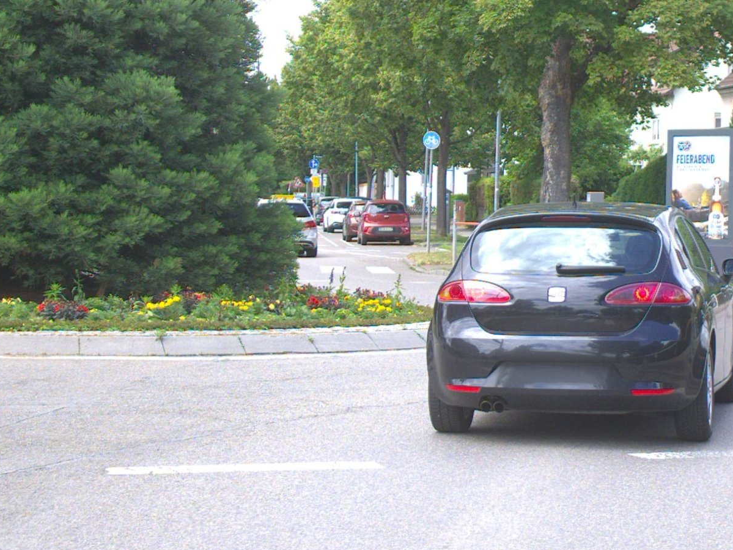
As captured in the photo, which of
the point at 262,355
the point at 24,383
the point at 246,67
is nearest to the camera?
the point at 24,383

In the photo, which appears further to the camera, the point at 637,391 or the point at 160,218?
the point at 160,218

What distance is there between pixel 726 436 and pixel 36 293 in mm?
11975

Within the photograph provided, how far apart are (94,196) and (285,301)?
2.30 m

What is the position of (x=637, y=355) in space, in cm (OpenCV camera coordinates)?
(154, 45, 1185)

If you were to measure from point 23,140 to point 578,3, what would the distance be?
22.4m

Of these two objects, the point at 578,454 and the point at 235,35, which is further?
the point at 235,35

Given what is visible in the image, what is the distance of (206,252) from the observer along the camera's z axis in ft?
74.8

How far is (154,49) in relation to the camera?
2502 cm

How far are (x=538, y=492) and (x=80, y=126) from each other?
40.6ft

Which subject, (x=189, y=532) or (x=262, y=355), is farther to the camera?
(x=262, y=355)

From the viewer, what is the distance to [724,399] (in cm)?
1220

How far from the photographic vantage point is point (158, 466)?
37.7 ft

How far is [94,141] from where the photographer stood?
22.3 metres

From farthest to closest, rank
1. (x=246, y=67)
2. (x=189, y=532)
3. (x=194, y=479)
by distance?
(x=246, y=67)
(x=194, y=479)
(x=189, y=532)

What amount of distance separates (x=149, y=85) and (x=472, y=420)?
33.9ft

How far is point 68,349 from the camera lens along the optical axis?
19.2 metres

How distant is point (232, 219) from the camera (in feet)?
75.2

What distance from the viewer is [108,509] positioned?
33.2 feet

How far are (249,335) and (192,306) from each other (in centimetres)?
142

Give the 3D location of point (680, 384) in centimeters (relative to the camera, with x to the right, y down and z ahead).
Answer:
(177, 61, 1177)

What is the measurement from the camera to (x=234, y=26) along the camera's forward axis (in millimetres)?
23395

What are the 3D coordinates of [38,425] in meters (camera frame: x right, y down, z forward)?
(-2.08, 0.95, 13.41)
